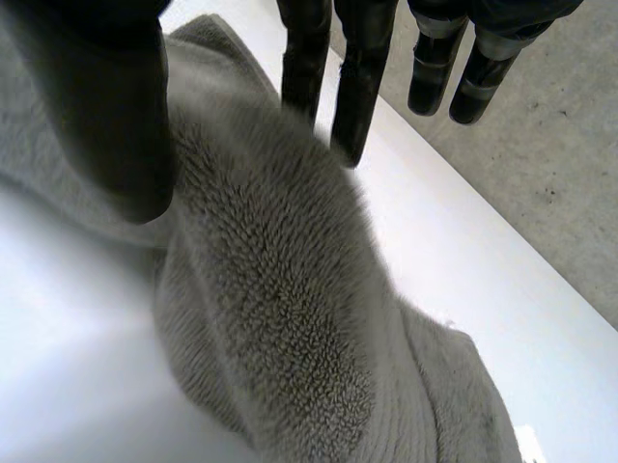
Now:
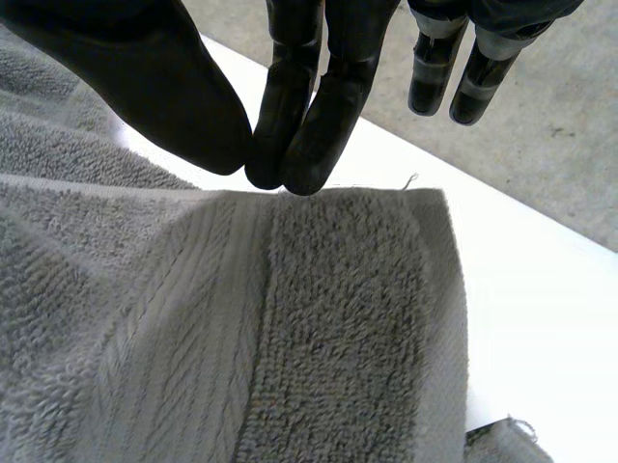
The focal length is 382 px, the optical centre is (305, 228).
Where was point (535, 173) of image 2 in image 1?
out of view
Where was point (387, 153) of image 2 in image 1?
[502, 248]
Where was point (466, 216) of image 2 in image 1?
[566, 343]
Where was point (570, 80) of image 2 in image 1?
out of view
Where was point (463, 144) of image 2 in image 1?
[582, 262]
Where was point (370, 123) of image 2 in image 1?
[491, 209]
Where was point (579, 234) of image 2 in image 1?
out of view
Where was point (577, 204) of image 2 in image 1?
out of view
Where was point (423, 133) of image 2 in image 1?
[543, 236]
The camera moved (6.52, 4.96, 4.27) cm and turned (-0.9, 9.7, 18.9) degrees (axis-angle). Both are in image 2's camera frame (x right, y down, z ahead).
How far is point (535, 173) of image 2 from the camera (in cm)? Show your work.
Match in image 1: out of view, so can't triangulate
Estimated depth ≈ 54.4 cm
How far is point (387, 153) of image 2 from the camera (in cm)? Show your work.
Match in image 1: (502, 248)
Lens distortion: small
Corrected for the turn = (502, 248) rotated by (0.9, -9.7, -18.9) degrees = (422, 191)
Shift in y = 191 - 153 = 38 px
Pixels from centre = 191 - 228 = -37 px
Depth = (focal length * move down - pixels from centre * move ahead) / shift = (382 * 4.96 - (-37) * 4.27) / 38 = (1894.72 - (-157.99)) / 38 = 2052.71 / 38 = 54.0 cm
